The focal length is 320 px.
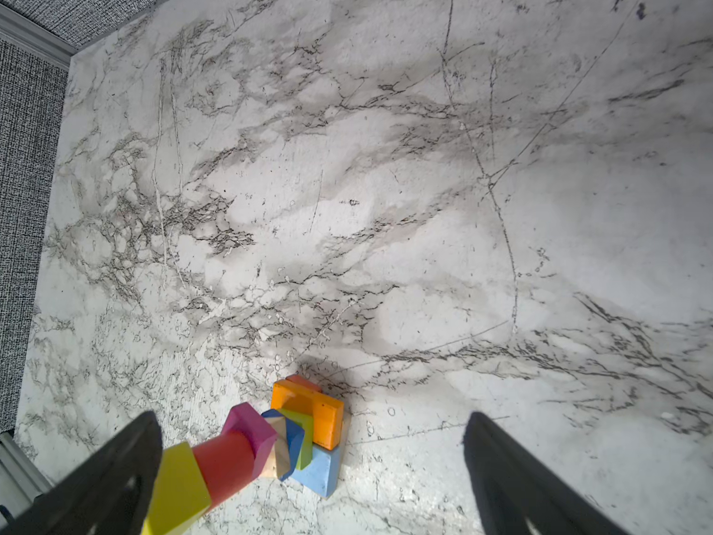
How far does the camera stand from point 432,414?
23.0 cm

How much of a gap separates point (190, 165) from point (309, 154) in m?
0.17

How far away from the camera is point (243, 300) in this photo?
0.31 meters

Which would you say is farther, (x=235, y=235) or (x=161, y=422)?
(x=161, y=422)

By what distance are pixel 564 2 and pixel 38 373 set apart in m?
0.83

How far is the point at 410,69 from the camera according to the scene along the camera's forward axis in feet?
0.82

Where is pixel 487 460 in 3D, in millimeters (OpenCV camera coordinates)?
(33, 47, 90)

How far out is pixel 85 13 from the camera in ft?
1.56

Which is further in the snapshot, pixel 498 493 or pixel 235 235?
pixel 235 235

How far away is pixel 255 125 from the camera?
0.32 metres

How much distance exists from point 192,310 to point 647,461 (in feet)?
1.22

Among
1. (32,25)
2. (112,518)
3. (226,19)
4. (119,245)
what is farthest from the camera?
(32,25)

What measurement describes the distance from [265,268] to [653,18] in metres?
0.30

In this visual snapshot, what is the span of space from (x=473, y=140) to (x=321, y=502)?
0.934 feet

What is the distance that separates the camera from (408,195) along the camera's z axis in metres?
0.25

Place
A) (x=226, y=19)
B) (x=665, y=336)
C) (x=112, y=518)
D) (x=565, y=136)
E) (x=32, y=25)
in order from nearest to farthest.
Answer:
(x=112, y=518), (x=665, y=336), (x=565, y=136), (x=226, y=19), (x=32, y=25)

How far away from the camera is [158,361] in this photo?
355mm

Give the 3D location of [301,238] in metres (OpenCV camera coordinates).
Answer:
(-0.052, -0.026, 0.283)

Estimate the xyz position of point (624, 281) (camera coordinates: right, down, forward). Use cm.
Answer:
(14.5, 0.6, 19.5)

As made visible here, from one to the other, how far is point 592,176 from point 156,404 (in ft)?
1.49

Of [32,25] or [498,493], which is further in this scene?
[32,25]

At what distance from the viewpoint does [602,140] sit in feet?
0.66

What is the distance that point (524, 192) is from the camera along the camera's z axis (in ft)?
0.71
